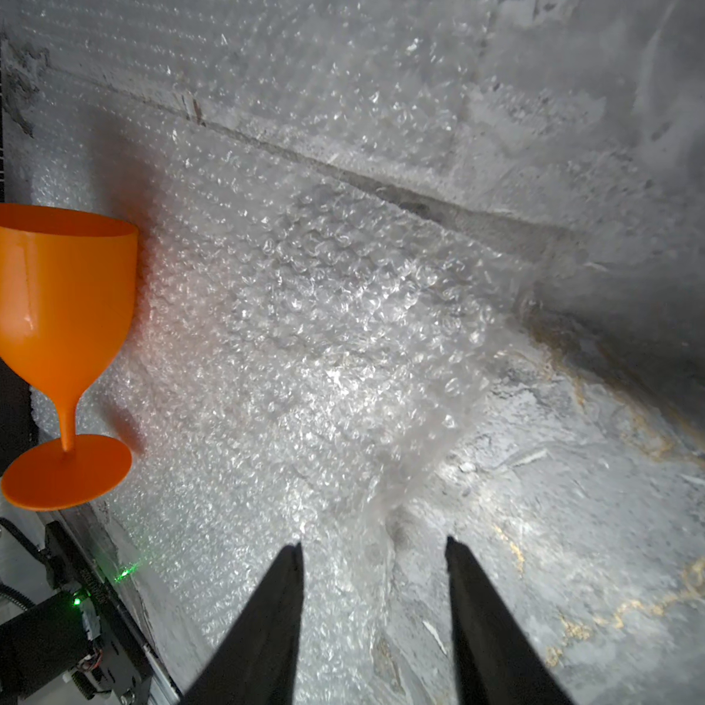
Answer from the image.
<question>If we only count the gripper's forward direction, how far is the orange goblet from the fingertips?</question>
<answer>0.144 m</answer>
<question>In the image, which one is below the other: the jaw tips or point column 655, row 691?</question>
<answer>Point column 655, row 691</answer>
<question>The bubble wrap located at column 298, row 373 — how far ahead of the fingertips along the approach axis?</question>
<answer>0.102 m</answer>
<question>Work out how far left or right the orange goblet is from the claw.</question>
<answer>Left: 0.177 m</answer>
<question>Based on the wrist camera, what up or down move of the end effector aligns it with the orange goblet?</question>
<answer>Up: 0.032 m</answer>
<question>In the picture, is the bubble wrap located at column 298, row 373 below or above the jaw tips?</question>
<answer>Above</answer>
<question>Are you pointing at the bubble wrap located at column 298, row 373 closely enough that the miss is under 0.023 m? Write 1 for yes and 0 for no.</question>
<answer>0</answer>
